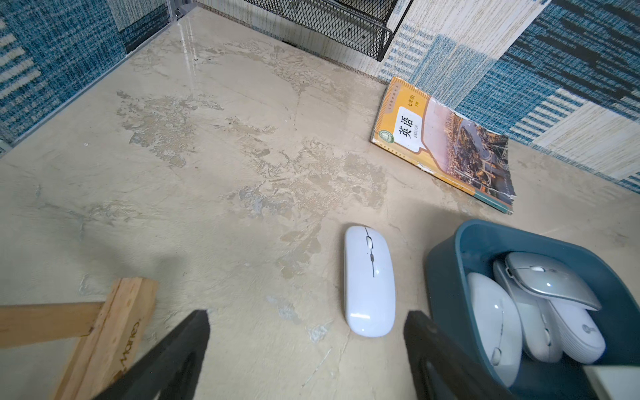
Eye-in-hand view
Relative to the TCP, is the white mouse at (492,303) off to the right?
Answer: yes
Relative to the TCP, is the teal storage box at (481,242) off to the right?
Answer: yes
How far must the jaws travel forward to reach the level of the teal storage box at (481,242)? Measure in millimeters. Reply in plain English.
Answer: Along the tool axis, the teal storage box at (481,242) sits beyond the tool tip by 166 mm.
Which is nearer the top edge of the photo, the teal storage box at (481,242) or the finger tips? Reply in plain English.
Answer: The teal storage box at (481,242) is closer to the top edge than the finger tips.
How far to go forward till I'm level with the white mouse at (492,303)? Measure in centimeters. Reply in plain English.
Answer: Moving straight along its axis, the tool tip reaches the level of the white mouse at (492,303) after 10.9 cm.
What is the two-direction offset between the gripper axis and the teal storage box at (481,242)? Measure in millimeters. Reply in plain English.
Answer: The in-plane displacement from the gripper axis to the teal storage box at (481,242) amounts to 220 mm right and 93 mm down.
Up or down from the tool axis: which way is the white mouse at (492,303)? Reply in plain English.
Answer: In the end effector's frame, the vertical direction toward the white mouse at (492,303) is down.
